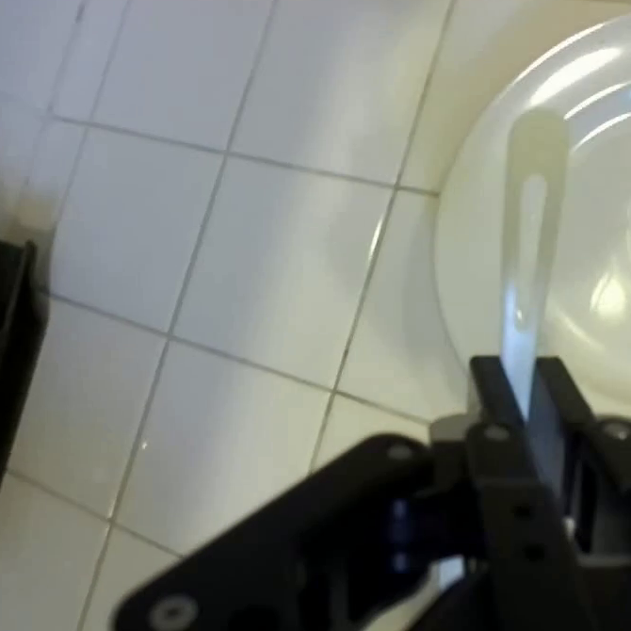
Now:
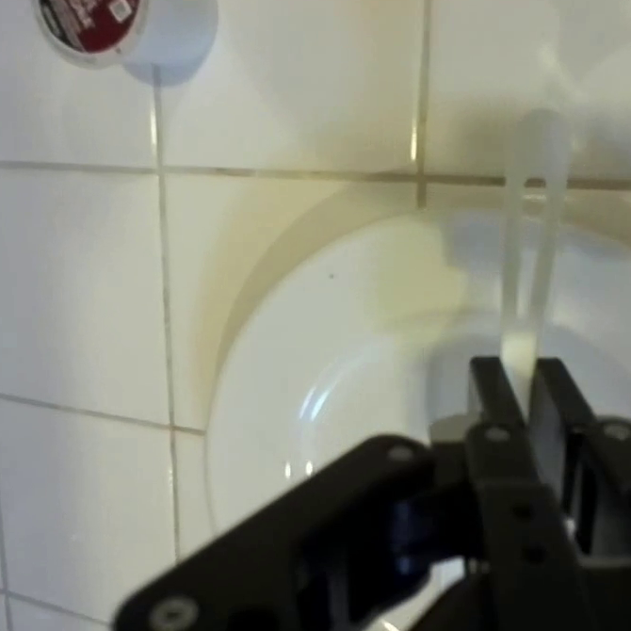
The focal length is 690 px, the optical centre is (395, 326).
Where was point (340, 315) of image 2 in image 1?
[595, 90]
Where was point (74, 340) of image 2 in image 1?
[332, 121]
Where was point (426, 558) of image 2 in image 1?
on the gripper
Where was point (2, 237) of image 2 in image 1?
[296, 39]
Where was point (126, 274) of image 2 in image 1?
[399, 71]
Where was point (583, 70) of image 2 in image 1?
out of view
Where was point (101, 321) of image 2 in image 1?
[362, 106]
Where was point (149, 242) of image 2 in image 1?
[428, 48]
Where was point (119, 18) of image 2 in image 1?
out of view
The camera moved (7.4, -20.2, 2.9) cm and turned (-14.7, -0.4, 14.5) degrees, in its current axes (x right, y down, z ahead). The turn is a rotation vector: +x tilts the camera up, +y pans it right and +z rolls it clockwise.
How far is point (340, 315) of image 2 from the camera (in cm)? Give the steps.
In image 1: (595, 90)
Lens distortion: small
With the camera's turn undone = (595, 90) rotated by (14.7, 0.4, -14.5) degrees = (530, -184)
Shift in y = -184 - 315 = -499 px
Pixels from centre = -184 - 326 = -510 px
Depth = (focal length · move down - pixels from centre · move ahead) / shift = (690 · (-20.2) - (-510) · 2.9) / (-499) = (-13938 - (-1479)) / (-499) = -12459 / (-499) = 25.0 cm
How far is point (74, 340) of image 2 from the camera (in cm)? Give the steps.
In image 1: (332, 121)
Lens distortion: small
With the camera's turn undone = (332, 121) rotated by (14.7, 0.4, -14.5) degrees = (251, -64)
Shift in y = -64 - 340 = -404 px
Pixels from centre = -64 - 326 = -390 px
Depth = (focal length · move down - pixels from centre · move ahead) / shift = (690 · (-20.2) - (-390) · 2.9) / (-404) = (-13938 - (-1131)) / (-404) = -12807 / (-404) = 31.7 cm
